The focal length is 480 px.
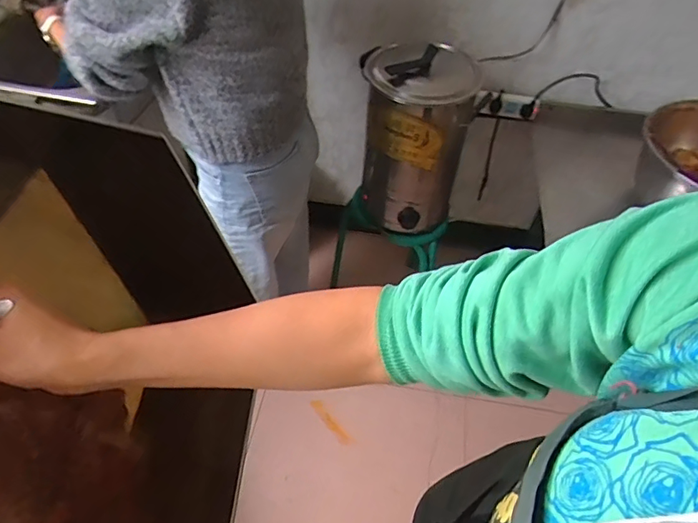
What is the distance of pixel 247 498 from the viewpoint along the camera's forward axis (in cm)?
126.2

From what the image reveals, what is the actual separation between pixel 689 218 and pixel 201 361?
0.309 metres

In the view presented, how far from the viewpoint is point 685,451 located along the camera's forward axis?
0.204 metres

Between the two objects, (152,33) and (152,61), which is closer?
(152,33)

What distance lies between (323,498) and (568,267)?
1.206 metres

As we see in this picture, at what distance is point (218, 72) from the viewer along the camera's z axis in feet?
2.450

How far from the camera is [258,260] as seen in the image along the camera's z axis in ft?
3.484

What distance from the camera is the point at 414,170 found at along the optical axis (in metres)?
1.125

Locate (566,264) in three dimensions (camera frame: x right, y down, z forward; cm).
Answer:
(12.2, 0.2, 27.1)

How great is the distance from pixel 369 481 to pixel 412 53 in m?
1.065

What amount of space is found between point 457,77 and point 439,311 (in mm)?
799

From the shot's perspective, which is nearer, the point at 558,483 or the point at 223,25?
the point at 558,483

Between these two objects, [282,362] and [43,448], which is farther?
[43,448]

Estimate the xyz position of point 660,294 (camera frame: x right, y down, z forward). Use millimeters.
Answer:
(144, 15, 224)

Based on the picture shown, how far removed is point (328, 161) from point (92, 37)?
1066 millimetres

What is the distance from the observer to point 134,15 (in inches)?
26.68

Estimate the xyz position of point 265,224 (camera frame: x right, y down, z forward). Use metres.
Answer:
(-0.169, -0.075, 0.974)

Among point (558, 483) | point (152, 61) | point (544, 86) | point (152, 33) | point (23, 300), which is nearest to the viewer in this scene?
point (558, 483)

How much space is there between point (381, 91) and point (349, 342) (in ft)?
2.481

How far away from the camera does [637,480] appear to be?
215mm

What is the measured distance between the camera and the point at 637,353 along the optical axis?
0.235 m

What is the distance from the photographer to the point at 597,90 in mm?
1155

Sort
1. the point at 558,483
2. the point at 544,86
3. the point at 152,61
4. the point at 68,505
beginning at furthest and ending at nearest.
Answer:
the point at 544,86 > the point at 152,61 > the point at 68,505 > the point at 558,483
